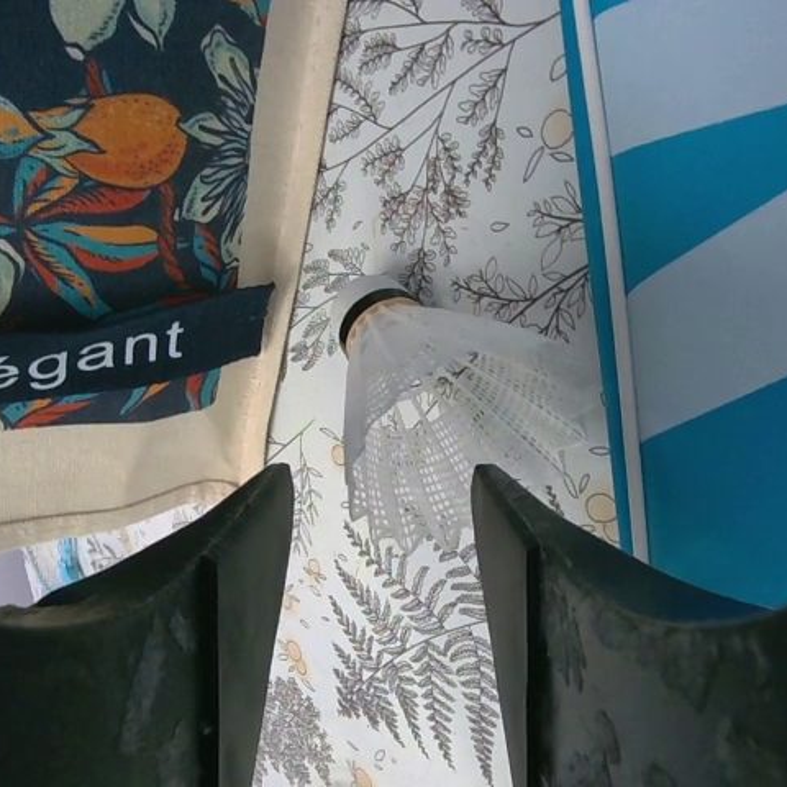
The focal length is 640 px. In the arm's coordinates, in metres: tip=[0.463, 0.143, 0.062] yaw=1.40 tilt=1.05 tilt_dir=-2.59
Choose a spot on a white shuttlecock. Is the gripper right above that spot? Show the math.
White shuttlecock: at (453, 392)
Where the gripper would land: (509, 450)
Offset right in the image ≈ -0.021 m
Offset up in the image ≈ 0.014 m
Image right, in the arm's axes = (cos(yaw), sin(yaw)) = (cos(1.40), sin(1.40)) = (0.170, 0.985)
Image up, in the arm's axes = (-sin(yaw), cos(yaw)) = (-0.985, 0.170)
Move = offset right · image right + offset up · image up = -0.021 · (0.170, 0.985) + 0.014 · (-0.985, 0.170) = (-0.017, -0.018) m
Goal = tip + move = (0.463, 0.143) + (-0.017, -0.018) = (0.446, 0.125) m
Distance to move = √((-0.017)² + (-0.018)²) = 0.025 m
Lined up (within 0.02 m)? 0.025 ≥ 0.02, so no
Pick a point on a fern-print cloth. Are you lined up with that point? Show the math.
Fern-print cloth: at (446, 184)
Where the gripper would land: (509, 450)
Offset right in the image ≈ -0.021 m
Offset up in the image ≈ 0.074 m
Image right, in the arm's axes = (cos(yaw), sin(yaw)) = (cos(1.40), sin(1.40)) = (0.170, 0.985)
Image up, in the arm's axes = (-sin(yaw), cos(yaw)) = (-0.985, 0.170)
Move = offset right · image right + offset up · image up = -0.021 · (0.170, 0.985) + 0.074 · (-0.985, 0.170) = (-0.076, -0.008) m
Goal = tip + move = (0.463, 0.143) + (-0.076, -0.008) = (0.387, 0.135) m
Distance to move = √((-0.076)² + (-0.008)²) = 0.076 m
Lined up (within 0.02 m)? 0.076 ≥ 0.02, so no
